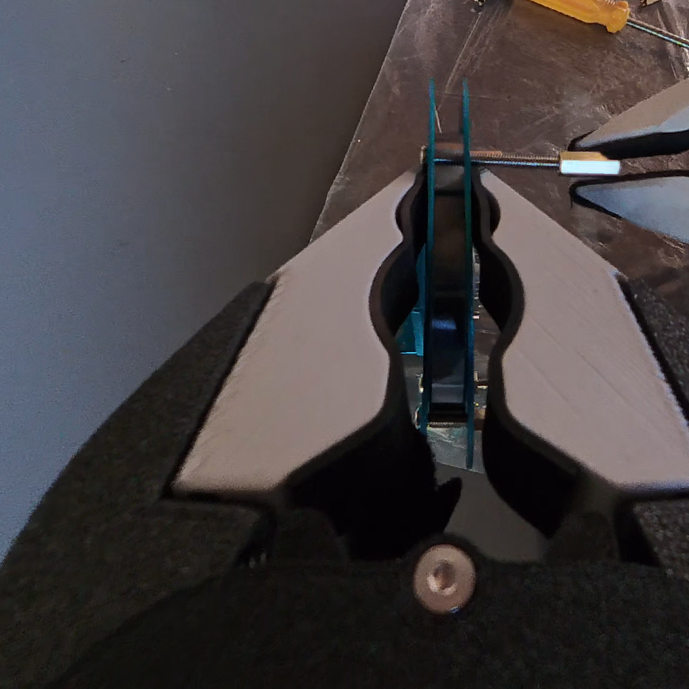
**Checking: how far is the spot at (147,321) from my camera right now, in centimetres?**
roughly 24.9 centimetres

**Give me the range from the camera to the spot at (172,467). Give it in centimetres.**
roughly 7.5 centimetres

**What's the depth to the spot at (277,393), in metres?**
roughly 0.081 metres

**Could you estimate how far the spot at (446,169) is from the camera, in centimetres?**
roughly 12.3 centimetres

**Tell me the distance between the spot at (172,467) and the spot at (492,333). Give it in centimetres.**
roughly 17.4 centimetres

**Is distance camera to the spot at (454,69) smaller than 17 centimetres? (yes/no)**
no

